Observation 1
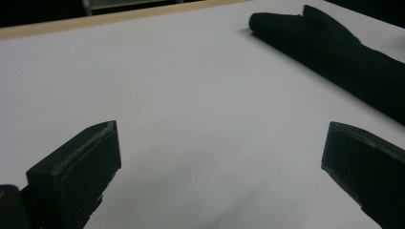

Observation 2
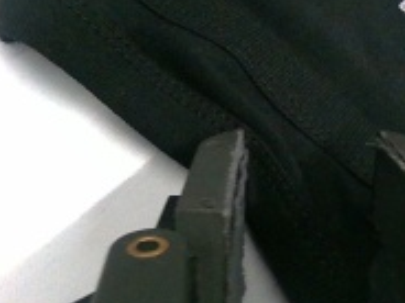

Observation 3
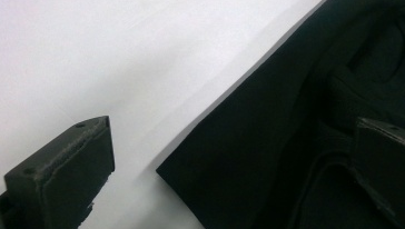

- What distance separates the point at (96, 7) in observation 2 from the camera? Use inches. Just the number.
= 4.0
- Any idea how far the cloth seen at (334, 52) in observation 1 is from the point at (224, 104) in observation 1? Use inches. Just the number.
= 7.6
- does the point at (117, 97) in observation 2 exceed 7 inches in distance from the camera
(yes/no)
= no
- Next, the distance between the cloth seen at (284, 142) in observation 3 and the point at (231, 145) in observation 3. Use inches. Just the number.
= 1.5
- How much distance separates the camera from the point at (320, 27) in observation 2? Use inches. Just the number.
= 5.0
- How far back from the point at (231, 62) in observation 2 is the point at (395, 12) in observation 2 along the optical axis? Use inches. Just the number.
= 1.2
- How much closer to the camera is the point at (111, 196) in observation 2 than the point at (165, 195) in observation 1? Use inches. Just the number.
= 1.8
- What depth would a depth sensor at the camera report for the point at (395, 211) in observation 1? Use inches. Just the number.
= 2.5
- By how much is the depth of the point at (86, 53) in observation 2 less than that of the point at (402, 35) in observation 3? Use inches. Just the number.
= 4.6
